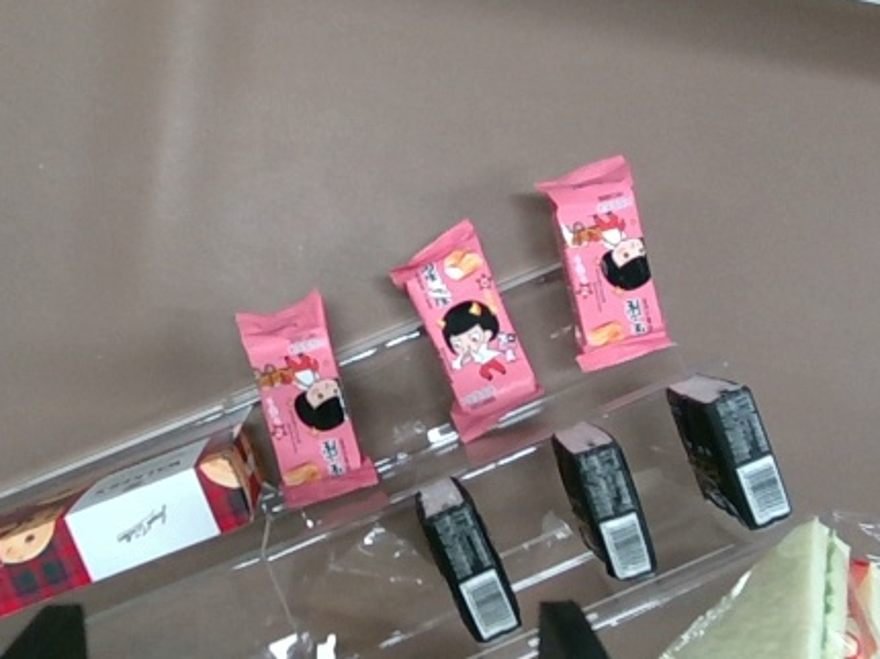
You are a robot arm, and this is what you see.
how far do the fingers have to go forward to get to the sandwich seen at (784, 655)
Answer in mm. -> 172 mm
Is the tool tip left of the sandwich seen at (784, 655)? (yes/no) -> yes
